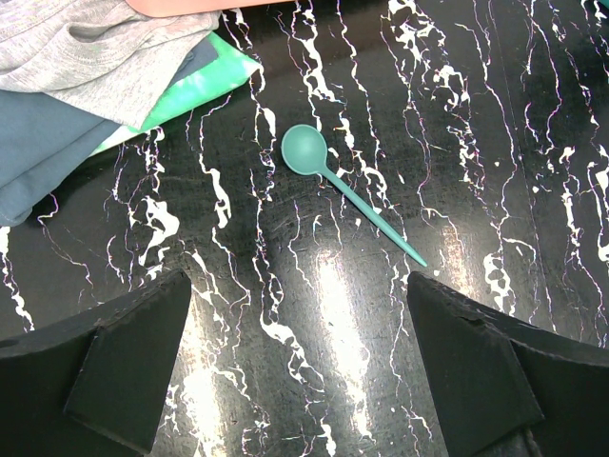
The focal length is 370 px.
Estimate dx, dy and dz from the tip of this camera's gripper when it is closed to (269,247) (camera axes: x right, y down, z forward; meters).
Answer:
(-0.030, -0.006, 0.181)

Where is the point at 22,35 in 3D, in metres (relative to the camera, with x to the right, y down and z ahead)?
(-0.196, -0.135, 0.254)

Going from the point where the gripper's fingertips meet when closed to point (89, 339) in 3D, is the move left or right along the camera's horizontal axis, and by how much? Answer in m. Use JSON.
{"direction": "left", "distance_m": 0.044}

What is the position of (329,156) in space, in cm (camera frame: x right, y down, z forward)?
(2.2, -6.9, 34.3)

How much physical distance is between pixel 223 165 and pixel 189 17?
0.392 ft

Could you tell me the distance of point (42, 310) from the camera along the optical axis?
0.985 ft

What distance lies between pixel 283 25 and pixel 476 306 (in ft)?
1.068

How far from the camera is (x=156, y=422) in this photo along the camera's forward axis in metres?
0.115

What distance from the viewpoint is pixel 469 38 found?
36.9 cm

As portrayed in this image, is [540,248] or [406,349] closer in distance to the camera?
[406,349]

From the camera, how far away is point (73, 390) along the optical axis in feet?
0.234

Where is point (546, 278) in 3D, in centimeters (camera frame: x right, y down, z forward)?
(24.2, 4.7, 36.9)

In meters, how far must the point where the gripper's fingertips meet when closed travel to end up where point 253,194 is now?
0.194

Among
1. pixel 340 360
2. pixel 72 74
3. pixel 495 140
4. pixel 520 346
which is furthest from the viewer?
pixel 495 140

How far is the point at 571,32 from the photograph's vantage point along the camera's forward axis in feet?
1.268

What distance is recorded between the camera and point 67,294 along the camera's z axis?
0.996ft

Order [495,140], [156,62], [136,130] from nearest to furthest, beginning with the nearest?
[156,62], [136,130], [495,140]

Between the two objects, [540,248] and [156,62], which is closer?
[156,62]

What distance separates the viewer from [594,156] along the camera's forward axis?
38.3 centimetres

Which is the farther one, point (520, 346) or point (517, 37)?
point (517, 37)

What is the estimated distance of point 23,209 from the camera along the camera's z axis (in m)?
0.281

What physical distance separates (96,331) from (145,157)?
0.268 m

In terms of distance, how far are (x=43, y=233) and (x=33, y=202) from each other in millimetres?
32

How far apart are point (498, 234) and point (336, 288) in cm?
17.1

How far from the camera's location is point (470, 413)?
9.7 cm

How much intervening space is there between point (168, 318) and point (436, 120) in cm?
32.3

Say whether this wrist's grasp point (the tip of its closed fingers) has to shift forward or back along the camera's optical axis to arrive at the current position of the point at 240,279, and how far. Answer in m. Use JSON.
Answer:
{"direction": "forward", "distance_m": 0.176}
